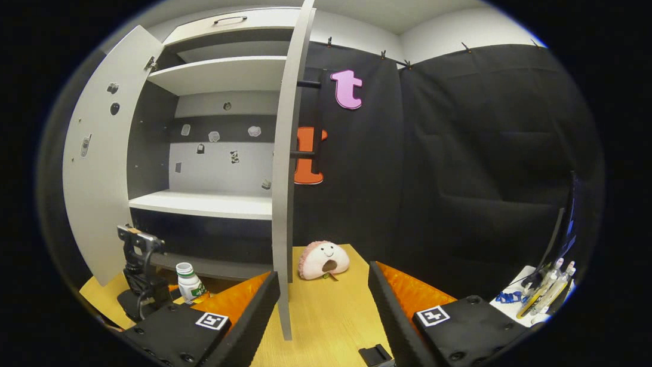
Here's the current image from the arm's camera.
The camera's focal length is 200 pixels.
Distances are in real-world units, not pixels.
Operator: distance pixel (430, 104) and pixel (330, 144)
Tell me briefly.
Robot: Close to 0.699 m.
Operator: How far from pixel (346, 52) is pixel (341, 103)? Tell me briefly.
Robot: My estimate is 0.485 m.
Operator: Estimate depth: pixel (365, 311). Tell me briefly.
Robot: About 0.506 m.
